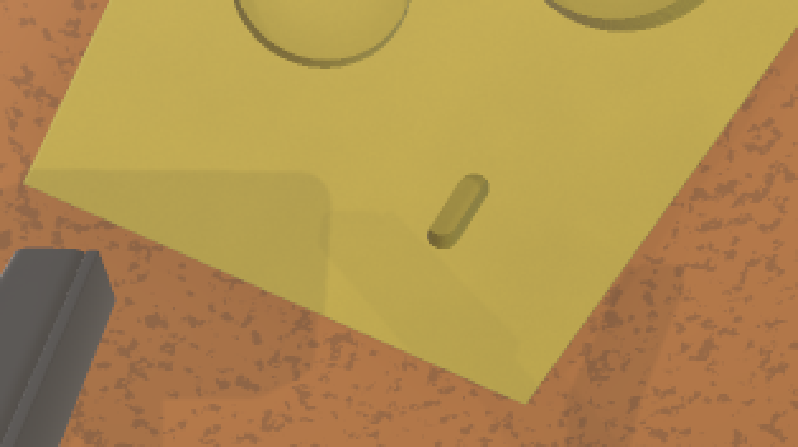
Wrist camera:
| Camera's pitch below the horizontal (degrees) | 62 |
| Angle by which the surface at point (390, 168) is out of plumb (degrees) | 90 |
